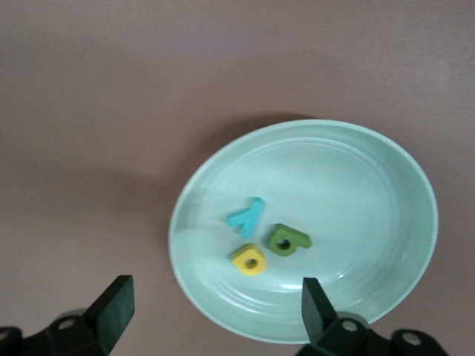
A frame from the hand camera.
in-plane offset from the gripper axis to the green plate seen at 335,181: Right by 3.3 inches; up by 2.0 inches.
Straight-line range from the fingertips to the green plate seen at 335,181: 4.5 inches.
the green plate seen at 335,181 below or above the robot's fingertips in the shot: Above.
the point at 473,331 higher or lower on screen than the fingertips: Lower.
